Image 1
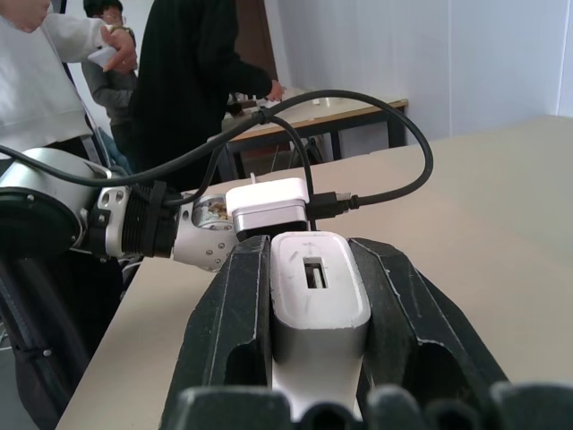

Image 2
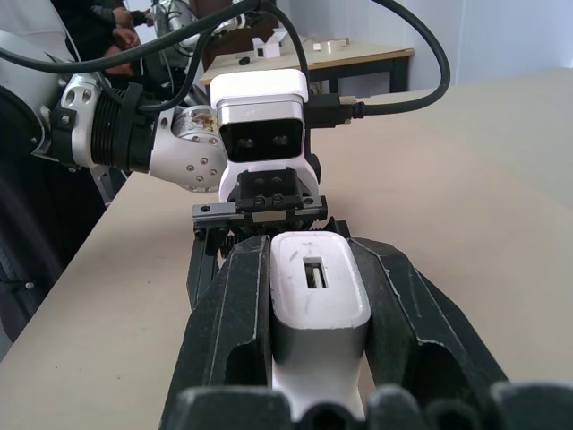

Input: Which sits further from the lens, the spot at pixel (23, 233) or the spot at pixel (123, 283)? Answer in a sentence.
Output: That would be the spot at pixel (23, 233).
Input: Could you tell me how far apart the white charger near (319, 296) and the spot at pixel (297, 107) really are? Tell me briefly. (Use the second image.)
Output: Roughly 11.0 centimetres in a straight line.
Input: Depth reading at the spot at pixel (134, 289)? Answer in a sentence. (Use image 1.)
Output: I'd estimate 37.8 centimetres.
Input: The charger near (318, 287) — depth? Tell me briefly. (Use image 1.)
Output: Close to 8.1 centimetres.
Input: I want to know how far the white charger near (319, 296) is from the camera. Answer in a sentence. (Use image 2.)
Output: I'd say 7.8 centimetres.
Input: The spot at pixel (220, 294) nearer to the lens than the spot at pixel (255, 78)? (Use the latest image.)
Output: Yes
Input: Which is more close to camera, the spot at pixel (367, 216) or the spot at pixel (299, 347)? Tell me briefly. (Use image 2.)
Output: The spot at pixel (299, 347), I think.
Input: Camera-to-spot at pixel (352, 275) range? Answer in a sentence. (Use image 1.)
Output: The camera is 8.3 centimetres from the spot at pixel (352, 275).
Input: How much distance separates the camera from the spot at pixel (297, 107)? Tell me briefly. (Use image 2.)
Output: Roughly 16.4 centimetres.
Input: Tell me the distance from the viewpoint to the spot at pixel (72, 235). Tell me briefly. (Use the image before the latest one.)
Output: Estimated at 25.3 centimetres.
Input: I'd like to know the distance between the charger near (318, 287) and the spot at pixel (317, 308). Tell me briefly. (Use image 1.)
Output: Somewhere around 0.7 centimetres.
